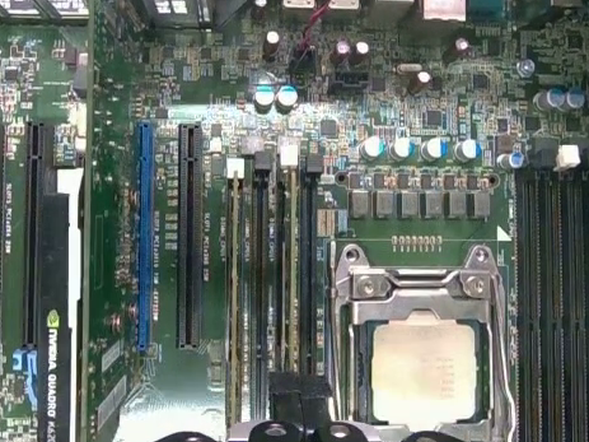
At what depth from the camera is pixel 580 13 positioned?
9.01 inches

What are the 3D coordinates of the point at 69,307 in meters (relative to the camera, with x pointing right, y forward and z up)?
(-0.062, 0.135, -0.024)

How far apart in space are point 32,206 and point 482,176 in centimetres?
19.0

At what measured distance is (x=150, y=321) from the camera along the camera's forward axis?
20.6cm

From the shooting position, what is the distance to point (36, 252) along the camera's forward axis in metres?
0.199

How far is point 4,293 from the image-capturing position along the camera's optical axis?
0.199 metres

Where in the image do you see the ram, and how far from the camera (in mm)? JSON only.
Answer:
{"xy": [293, 274], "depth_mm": 210}

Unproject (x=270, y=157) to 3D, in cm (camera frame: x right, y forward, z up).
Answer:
(-0.9, 19.3, 2.4)

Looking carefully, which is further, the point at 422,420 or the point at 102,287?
the point at 422,420

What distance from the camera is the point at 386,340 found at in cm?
20.9

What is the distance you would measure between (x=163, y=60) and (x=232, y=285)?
0.098 metres

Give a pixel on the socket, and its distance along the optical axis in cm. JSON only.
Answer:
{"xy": [420, 363], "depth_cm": 21.0}

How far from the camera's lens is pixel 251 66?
0.212 meters

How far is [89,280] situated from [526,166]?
180 millimetres

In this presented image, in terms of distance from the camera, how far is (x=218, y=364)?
0.682 ft

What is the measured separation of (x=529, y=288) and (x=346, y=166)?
0.094 meters

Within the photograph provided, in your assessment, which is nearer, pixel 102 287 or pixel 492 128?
pixel 102 287

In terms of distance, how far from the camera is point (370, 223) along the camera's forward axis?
0.216 meters
